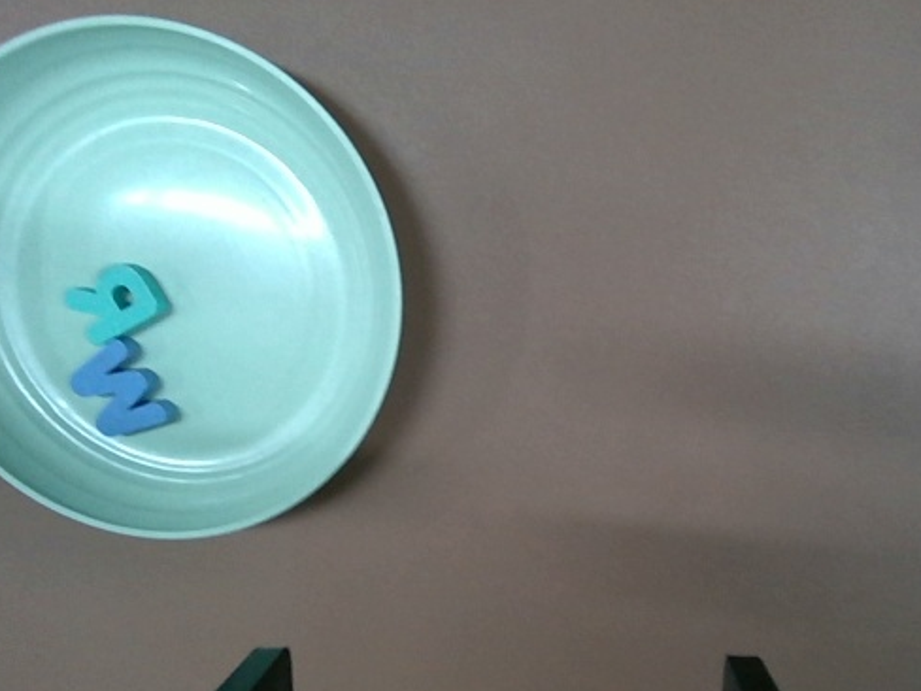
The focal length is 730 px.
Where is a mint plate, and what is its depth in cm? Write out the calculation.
Pixel: (351, 199)
Endpoints: (173, 23), (173, 539)
Span in pixels = 539 - 23 = 516 px
True span ≈ 19.8 cm
Distance = focal length · true span / span in pixels = 730 · 19.8 / 516 = 28.0 cm
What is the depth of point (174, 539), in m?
0.299
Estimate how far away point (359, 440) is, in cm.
28.9
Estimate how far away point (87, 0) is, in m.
0.287
